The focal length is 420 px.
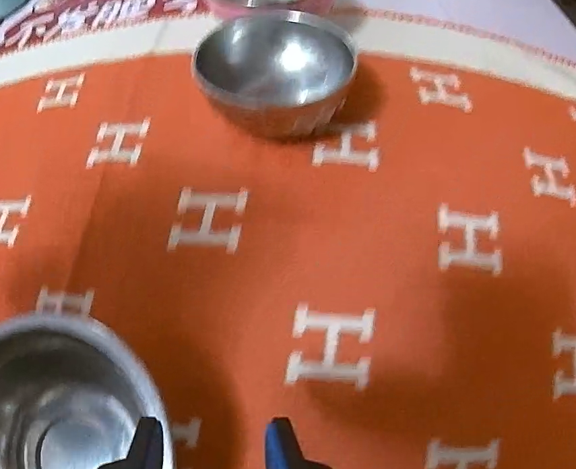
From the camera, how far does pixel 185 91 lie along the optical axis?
33.0cm

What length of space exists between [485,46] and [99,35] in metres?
0.412

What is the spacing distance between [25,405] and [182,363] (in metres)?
0.102

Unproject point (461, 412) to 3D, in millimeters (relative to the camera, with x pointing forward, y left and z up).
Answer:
(205, -103, -94)

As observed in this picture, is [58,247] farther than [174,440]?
Yes

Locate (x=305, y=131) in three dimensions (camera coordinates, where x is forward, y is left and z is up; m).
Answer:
(0.272, -0.013, 0.070)

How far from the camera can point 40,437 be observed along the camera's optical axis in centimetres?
19.1

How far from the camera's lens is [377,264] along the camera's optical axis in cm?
24.9

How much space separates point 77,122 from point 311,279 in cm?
24.5

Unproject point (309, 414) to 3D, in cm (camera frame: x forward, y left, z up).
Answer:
(20.6, -1.4, -9.5)

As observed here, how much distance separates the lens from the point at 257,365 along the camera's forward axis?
0.719ft

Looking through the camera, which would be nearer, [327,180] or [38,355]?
[38,355]

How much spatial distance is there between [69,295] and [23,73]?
12.11 inches

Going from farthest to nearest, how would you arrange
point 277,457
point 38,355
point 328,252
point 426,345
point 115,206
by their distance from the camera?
point 115,206, point 328,252, point 426,345, point 38,355, point 277,457

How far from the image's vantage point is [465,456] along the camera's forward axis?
19.2 centimetres

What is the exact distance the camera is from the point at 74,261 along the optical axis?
0.829 ft

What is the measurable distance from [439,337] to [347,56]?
7.45 inches

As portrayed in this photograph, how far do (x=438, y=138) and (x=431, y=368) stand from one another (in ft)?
0.573

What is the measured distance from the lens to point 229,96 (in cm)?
24.6

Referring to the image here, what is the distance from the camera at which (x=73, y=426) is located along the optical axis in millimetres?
197

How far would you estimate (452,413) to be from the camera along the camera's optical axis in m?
0.205

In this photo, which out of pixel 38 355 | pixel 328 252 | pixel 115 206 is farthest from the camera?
pixel 115 206

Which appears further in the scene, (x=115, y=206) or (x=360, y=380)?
(x=115, y=206)
